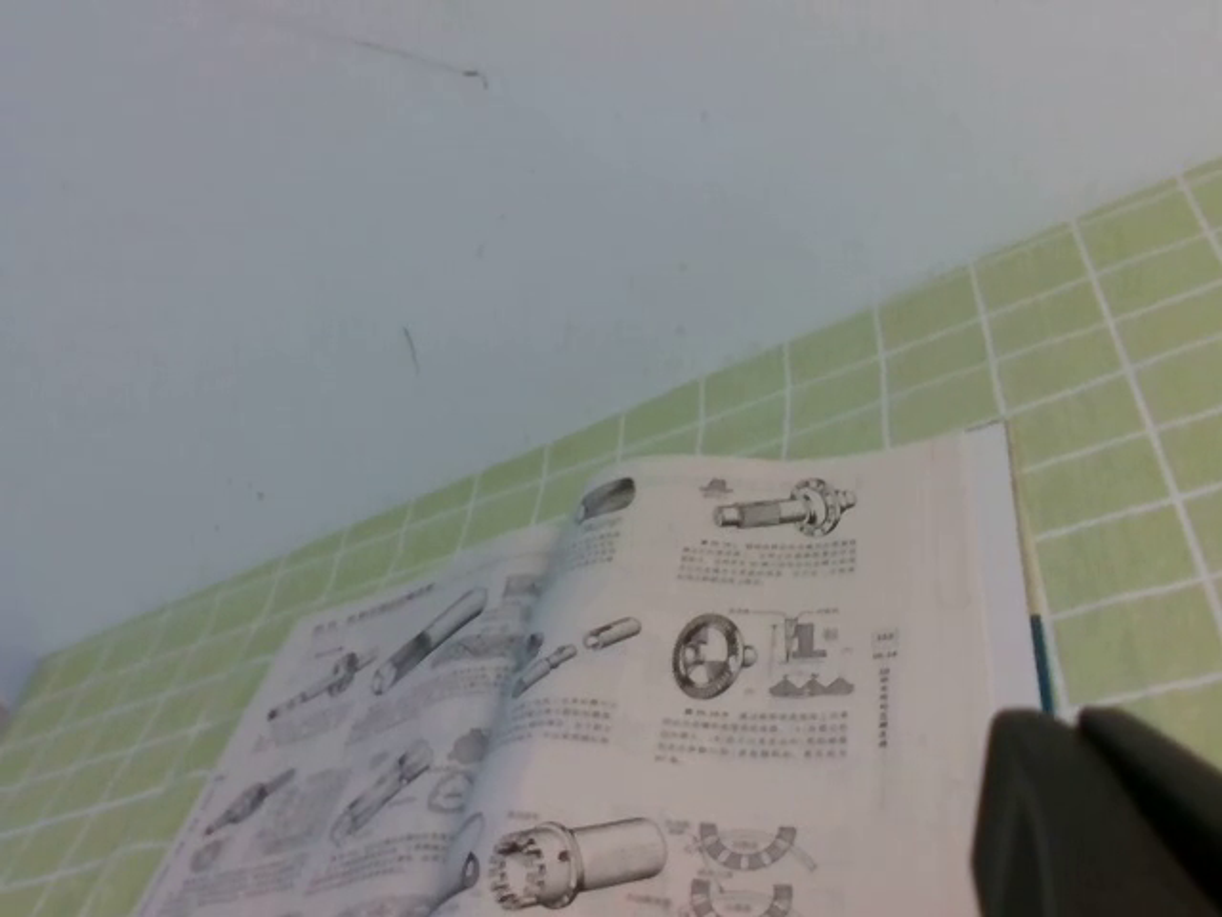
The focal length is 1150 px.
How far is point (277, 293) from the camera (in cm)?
56.9
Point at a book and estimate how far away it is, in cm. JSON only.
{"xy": [711, 696], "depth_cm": 38.7}
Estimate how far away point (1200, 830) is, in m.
0.093
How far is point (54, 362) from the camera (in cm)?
60.1
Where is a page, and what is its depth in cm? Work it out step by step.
Location: (745, 717)
Opposite edges: (514, 677), (990, 677)
Apparent span = 990 − 514 = 476 px
Physical span ≈ 16.2 cm
Depth = focal length × physical span / apparent span = 1150 × 16.2 / 476 = 39.1 cm
